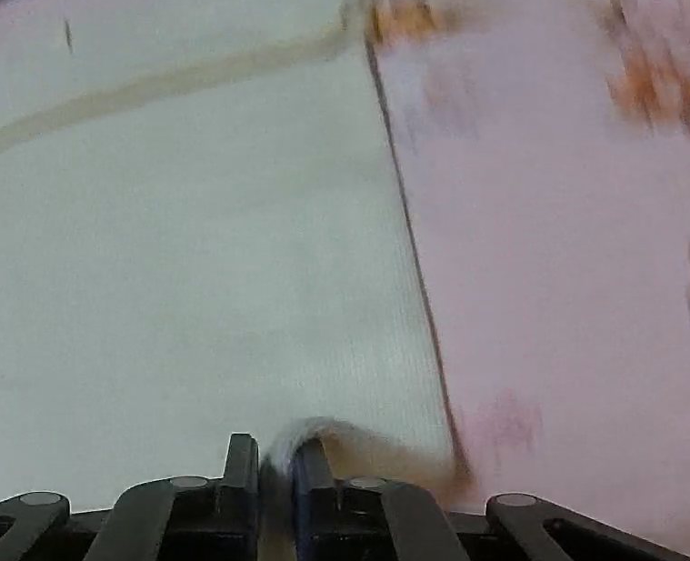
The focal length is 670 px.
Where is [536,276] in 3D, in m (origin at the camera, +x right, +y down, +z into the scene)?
(0.075, -0.002, 0.258)

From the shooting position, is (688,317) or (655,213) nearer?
(688,317)

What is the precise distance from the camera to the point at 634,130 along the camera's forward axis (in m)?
0.300

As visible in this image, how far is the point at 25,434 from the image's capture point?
10.16 inches

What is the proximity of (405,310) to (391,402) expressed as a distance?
0.132ft

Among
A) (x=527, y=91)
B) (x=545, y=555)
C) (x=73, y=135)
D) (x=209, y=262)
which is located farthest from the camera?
(x=73, y=135)

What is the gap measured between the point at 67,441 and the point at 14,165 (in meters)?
0.239

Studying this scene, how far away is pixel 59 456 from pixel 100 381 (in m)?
0.038

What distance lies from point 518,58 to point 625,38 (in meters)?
0.068

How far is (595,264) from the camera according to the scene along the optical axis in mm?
256

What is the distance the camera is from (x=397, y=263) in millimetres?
278

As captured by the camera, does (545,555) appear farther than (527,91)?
No

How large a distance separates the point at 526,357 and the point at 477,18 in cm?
25.6

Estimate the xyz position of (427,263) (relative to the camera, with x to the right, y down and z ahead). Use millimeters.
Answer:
(34, -7, 276)

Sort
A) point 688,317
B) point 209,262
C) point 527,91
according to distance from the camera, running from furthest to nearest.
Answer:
point 527,91, point 209,262, point 688,317

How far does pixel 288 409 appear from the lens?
243mm

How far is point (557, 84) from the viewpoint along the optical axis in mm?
337

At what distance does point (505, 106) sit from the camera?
33.3cm

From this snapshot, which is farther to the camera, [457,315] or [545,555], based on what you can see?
[457,315]

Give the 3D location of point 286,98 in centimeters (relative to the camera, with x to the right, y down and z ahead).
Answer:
(-3.2, -10.4, 37.8)

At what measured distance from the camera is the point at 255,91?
0.392 m

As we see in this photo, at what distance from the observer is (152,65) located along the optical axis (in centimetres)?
45.1

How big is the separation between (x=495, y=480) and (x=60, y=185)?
301 millimetres
